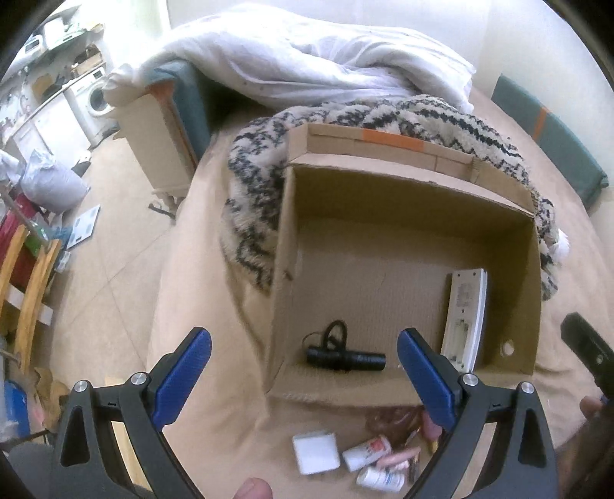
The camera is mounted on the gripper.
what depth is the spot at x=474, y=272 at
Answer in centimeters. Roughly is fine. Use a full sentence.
The distance from the camera to the spot at x=474, y=272 is 23 cm.
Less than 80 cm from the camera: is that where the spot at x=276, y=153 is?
Yes
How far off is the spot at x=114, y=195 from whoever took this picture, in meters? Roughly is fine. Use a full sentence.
Seen from the camera, the spot at x=114, y=195 lies at a depth of 1.07 m.
